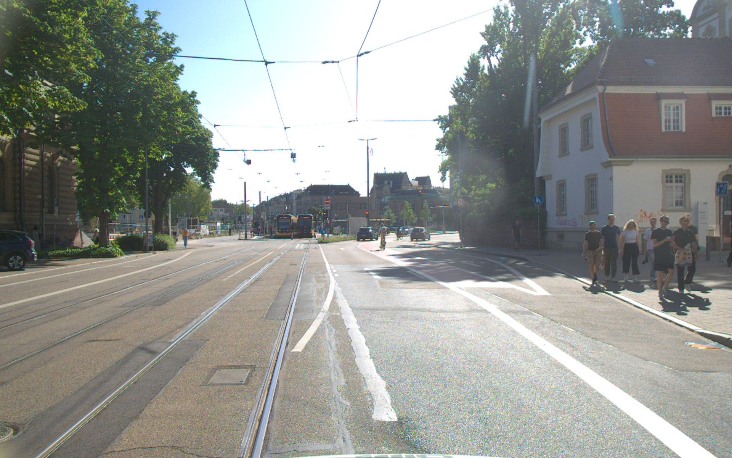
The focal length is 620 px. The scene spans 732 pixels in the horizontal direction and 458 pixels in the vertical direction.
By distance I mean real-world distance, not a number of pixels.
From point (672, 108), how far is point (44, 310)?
28.8m

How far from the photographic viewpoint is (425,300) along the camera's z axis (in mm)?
13105

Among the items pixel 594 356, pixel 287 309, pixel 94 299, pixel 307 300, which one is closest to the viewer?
pixel 594 356

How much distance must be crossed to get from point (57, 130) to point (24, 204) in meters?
8.32

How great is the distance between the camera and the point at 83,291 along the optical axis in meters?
15.9

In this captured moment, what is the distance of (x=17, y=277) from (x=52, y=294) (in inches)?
324

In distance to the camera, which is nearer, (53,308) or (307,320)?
(307,320)

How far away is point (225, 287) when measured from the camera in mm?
16090

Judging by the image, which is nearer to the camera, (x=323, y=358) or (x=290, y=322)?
(x=323, y=358)

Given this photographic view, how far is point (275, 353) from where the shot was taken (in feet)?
24.9

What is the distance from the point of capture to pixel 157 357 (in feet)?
24.1

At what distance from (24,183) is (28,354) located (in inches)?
1324

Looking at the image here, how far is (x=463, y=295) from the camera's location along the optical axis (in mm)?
14205

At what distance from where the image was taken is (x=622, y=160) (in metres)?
29.6

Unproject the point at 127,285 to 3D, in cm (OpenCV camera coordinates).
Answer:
(-683, 161, 1722)

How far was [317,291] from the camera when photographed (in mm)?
14616

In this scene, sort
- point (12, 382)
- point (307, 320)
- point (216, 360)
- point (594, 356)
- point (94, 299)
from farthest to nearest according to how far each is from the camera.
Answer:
1. point (94, 299)
2. point (307, 320)
3. point (594, 356)
4. point (216, 360)
5. point (12, 382)

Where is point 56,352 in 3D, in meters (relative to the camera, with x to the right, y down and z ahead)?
(-4.01, 1.54, 7.82)

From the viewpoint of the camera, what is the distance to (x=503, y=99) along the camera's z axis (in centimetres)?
4996

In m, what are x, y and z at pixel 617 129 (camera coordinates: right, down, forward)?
(11.94, -4.44, 29.99)

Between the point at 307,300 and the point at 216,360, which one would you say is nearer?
the point at 216,360

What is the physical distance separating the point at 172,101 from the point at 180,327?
26.1 m

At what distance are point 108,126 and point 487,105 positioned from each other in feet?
92.2
